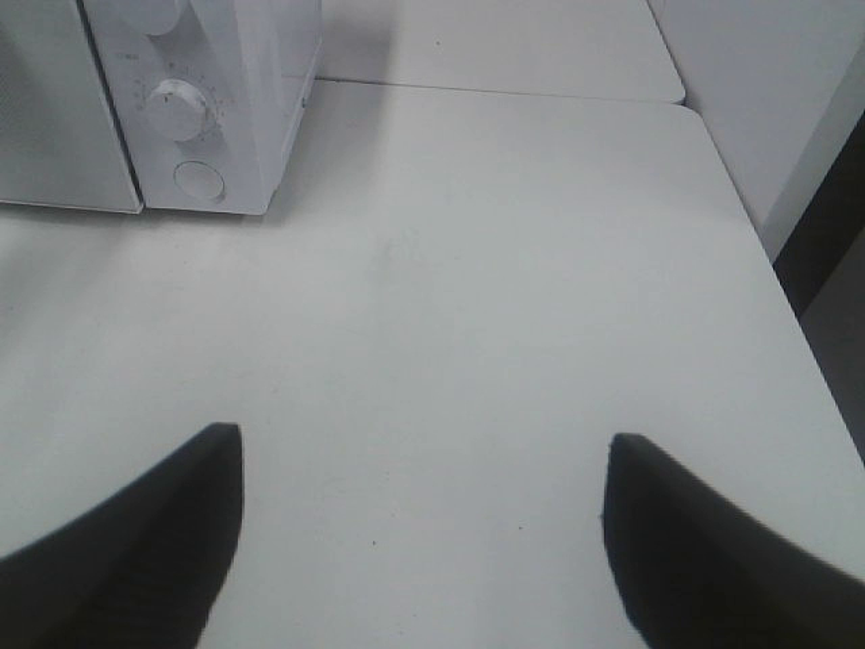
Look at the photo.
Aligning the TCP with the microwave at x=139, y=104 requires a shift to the left.
